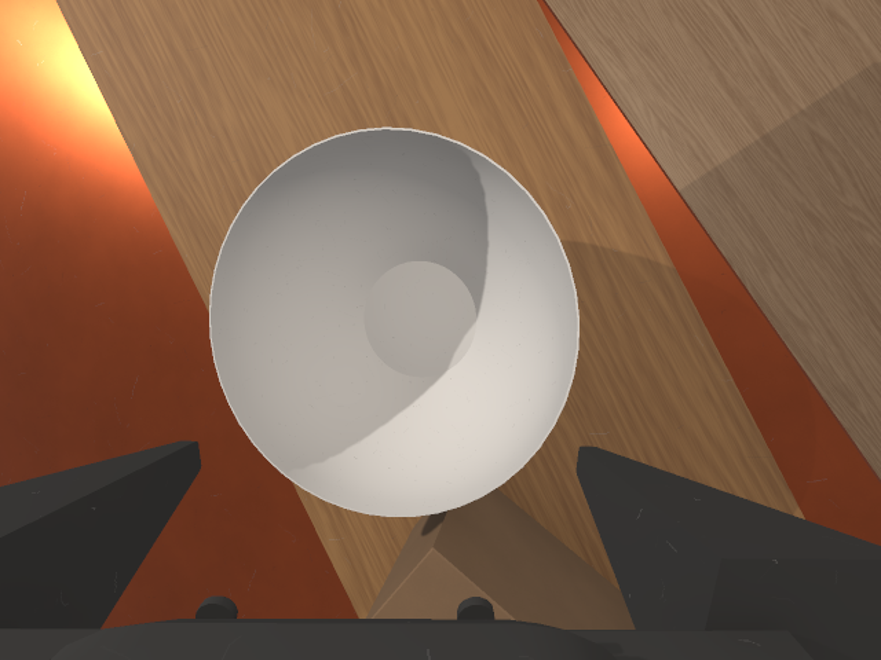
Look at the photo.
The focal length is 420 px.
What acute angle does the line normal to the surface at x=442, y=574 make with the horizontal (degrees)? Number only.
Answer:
90
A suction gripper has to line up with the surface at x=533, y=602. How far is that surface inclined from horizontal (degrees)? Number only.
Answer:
90
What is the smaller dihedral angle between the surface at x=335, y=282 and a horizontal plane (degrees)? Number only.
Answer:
40
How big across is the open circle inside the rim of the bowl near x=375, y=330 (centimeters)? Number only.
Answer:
20.6
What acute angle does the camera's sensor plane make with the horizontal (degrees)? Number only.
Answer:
14
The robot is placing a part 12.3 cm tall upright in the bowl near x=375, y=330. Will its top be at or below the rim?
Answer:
Nope.
